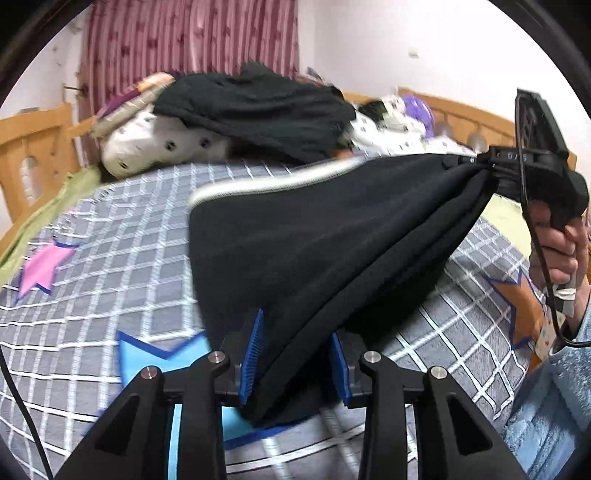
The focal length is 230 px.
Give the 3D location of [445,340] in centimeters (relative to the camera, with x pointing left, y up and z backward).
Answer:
(-14.3, -7.8, -16.6)

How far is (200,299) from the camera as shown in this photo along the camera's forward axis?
0.597 feet

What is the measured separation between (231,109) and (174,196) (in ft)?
0.81

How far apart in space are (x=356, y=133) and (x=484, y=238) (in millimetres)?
582

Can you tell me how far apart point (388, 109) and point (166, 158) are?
41.91 inches

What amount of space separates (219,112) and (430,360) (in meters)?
0.58

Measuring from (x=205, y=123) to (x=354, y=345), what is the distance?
21.17 inches

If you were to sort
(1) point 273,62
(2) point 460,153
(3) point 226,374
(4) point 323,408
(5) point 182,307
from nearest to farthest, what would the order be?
(3) point 226,374 < (4) point 323,408 < (5) point 182,307 < (2) point 460,153 < (1) point 273,62

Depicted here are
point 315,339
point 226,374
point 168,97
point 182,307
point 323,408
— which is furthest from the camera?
point 168,97

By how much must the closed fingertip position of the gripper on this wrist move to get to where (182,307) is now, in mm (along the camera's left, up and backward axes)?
(105, -14, -66)

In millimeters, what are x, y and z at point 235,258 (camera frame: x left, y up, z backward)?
(47, -1, -187)

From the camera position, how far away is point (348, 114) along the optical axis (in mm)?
562

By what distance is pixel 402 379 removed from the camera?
0.06 metres

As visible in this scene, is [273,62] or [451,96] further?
[273,62]

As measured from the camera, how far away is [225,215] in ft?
0.77

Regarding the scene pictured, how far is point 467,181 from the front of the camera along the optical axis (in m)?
0.12

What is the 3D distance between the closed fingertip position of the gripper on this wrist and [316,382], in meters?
0.05

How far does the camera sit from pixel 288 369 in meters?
0.10

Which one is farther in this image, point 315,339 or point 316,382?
point 316,382

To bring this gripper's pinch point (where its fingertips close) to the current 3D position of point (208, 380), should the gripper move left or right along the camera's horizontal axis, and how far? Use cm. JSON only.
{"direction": "left", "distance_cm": 2.7}

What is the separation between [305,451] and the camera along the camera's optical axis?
0.10 m

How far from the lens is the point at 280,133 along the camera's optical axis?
18.66 inches

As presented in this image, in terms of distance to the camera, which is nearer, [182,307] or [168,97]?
[182,307]

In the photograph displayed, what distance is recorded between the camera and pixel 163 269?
239 mm

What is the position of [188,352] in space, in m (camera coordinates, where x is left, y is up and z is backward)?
(0.082, -0.076, -0.156)

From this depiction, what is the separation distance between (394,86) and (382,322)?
6.042 ft

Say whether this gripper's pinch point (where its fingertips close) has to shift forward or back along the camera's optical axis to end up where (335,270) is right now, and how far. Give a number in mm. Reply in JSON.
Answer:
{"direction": "back", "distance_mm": 24}
